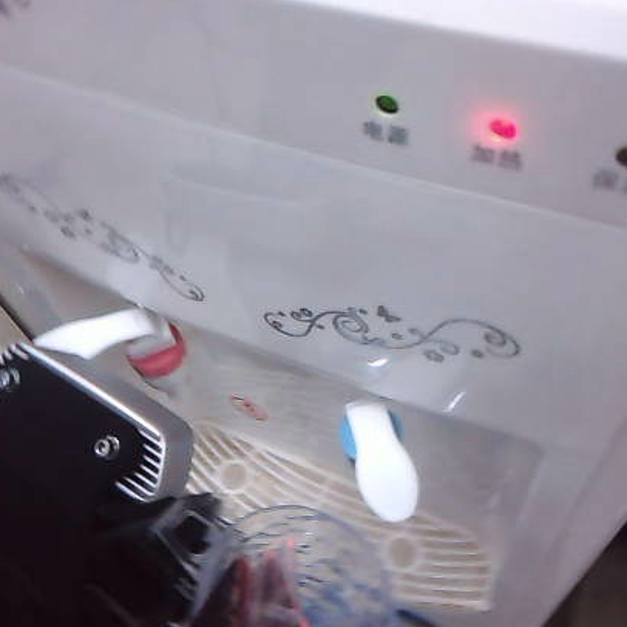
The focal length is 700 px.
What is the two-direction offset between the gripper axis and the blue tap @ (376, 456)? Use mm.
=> right: 28 millimeters; down: 96 millimeters
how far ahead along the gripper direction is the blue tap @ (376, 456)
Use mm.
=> 118 millimeters
